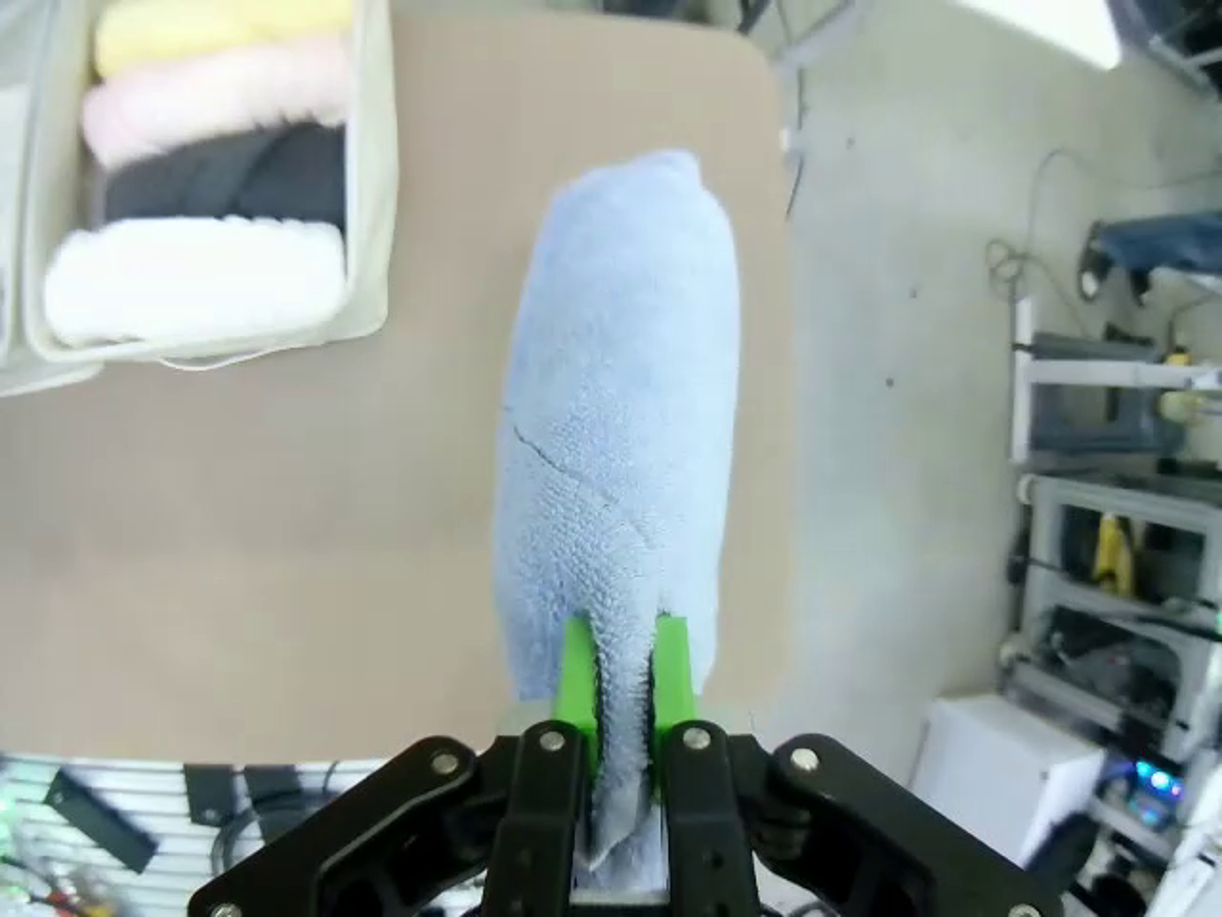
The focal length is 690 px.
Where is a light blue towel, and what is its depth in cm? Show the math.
Position in the image: (621, 386)
Endpoints: (497, 507), (722, 526)
Size in pixels = √((722 − 497)² + (526 − 507)²) = 226 px
Actual size ≈ 5.4 cm
Distance = focal length × actual size / size in pixels = 690 × 5.4 / 226 = 16.5 cm
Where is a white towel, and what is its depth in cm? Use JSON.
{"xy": [180, 277], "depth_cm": 34.0}
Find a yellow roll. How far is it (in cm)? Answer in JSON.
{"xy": [138, 29], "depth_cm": 31.4}
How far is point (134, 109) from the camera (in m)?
0.33
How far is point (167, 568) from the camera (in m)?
0.45
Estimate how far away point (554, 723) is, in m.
0.11
